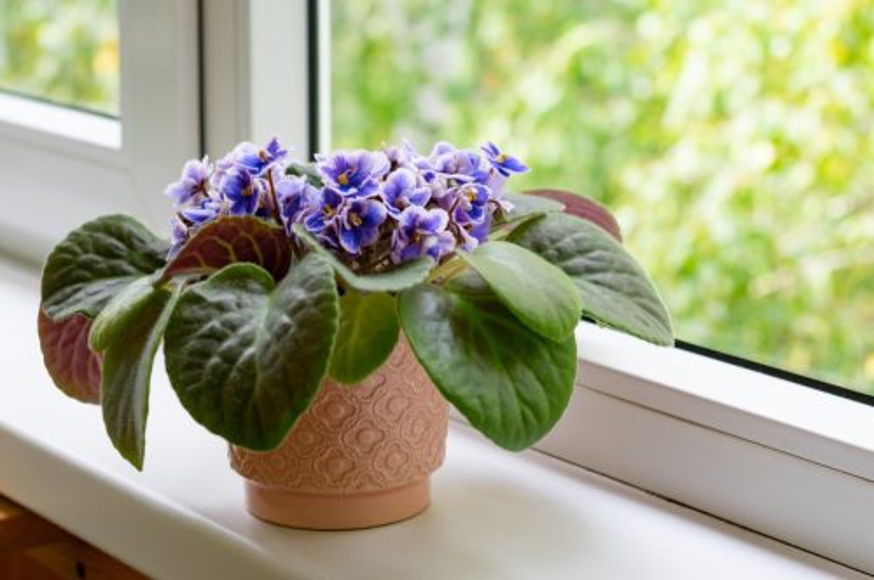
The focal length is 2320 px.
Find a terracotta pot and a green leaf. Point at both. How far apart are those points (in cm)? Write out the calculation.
Terracotta pot: pixel (353, 453), depth ≈ 125.1 cm
Green leaf: pixel (252, 348), depth ≈ 113.1 cm
Difference in the image plane ≈ 7.5 cm
Depth difference = 125.1 - 113.1 = 12.0 cm
Total distance = √(difference in the image plane² + depth difference²) = √(7.5² + 12.0²) = 14.2 cm
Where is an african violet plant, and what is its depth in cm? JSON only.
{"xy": [338, 292], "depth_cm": 119.7}
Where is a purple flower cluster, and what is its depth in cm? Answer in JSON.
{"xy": [353, 196], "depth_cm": 119.8}
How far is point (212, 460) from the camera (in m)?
1.41
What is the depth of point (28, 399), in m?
1.52
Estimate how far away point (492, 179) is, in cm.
125.7
